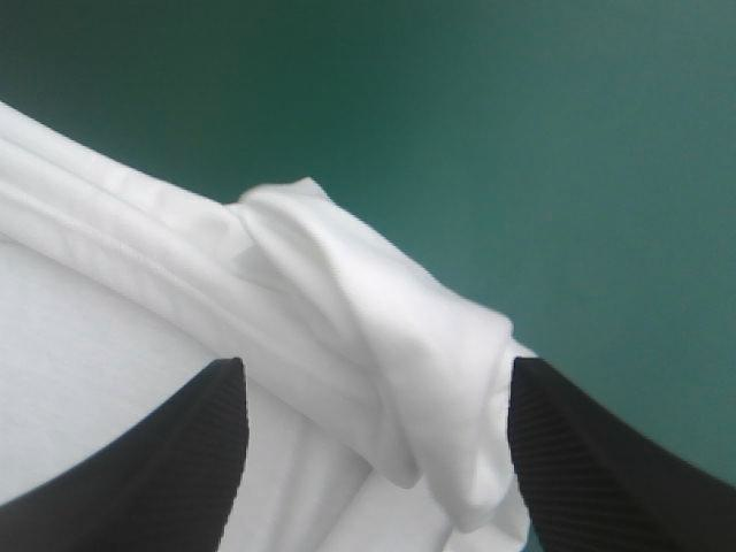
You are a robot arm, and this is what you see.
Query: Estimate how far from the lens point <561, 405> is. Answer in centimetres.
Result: 9.5
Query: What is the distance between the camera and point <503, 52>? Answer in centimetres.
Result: 29.1
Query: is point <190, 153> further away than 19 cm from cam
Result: yes
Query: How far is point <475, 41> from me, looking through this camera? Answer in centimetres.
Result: 29.4
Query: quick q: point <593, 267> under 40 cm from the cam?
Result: yes
